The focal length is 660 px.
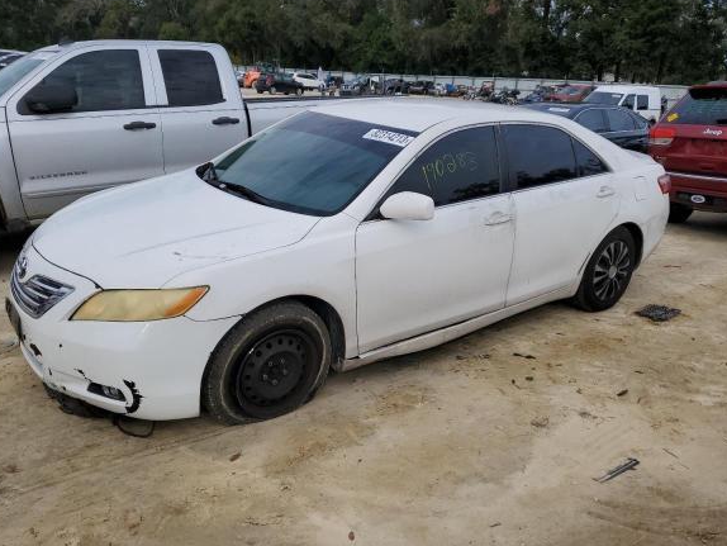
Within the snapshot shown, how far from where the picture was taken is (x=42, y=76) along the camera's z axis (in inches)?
211

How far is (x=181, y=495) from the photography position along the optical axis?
2872 millimetres

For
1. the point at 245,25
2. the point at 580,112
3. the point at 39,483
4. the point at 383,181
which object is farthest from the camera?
the point at 245,25

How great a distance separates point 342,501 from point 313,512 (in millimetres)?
148

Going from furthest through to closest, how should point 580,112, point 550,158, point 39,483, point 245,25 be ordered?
point 245,25, point 580,112, point 550,158, point 39,483

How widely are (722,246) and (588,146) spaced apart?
12.5 ft

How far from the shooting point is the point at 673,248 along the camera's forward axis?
7.47 metres

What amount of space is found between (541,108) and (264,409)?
9.00 meters

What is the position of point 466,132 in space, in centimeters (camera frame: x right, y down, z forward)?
(63, -86, 405)

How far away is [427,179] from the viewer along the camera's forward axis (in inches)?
150

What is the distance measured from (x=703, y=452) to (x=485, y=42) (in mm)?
62438

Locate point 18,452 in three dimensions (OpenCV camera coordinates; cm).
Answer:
(-163, 85, 309)

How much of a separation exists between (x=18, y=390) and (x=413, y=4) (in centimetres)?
6825

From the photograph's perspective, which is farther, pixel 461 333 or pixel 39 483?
pixel 461 333

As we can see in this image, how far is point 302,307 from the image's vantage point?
130 inches

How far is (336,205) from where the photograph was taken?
353 centimetres

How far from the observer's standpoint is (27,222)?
540 centimetres

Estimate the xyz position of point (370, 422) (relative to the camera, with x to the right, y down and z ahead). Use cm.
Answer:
(4, 79, 351)

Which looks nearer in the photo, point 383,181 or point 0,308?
point 383,181

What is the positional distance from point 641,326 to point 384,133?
2.59m

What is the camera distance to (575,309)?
529 cm

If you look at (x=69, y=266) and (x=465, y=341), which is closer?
(x=69, y=266)

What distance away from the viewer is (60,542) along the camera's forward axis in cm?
257
